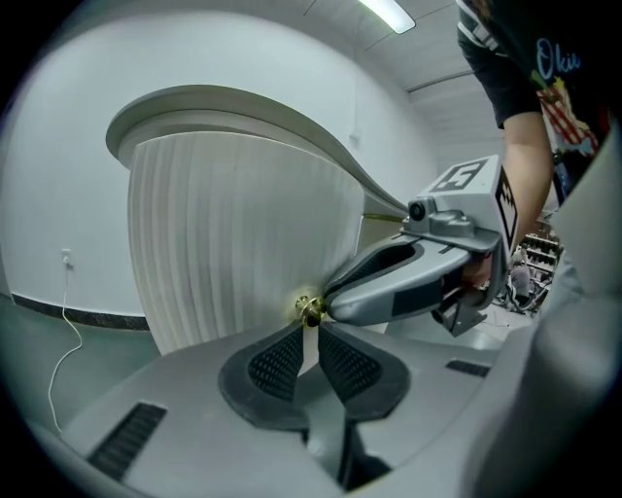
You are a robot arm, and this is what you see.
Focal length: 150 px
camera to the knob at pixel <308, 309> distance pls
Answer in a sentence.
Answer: The camera sees the knob at pixel <308, 309> at a depth of 110mm.
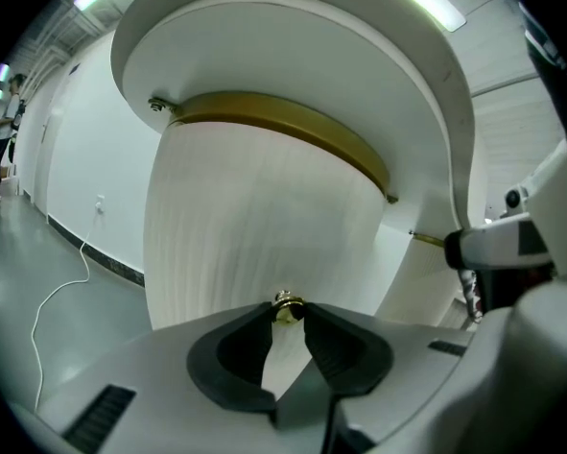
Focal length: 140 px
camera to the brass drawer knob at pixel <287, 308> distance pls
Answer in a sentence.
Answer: The camera sees the brass drawer knob at pixel <287, 308> at a depth of 97mm.
